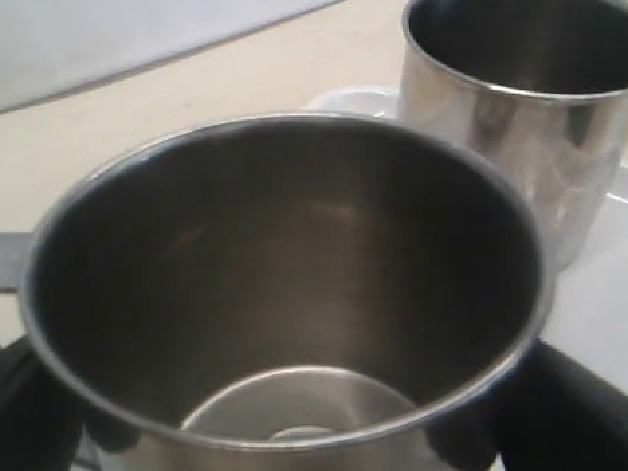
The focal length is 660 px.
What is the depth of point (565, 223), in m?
0.22
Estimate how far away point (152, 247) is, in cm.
13.3
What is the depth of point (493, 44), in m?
0.24
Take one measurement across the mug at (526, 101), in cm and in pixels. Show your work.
Physical span ≈ 7.5 cm
Opposite edges: (407, 42), (623, 149)
Span in the image = √((623 − 407)² + (149 − 42)²) = 241 px
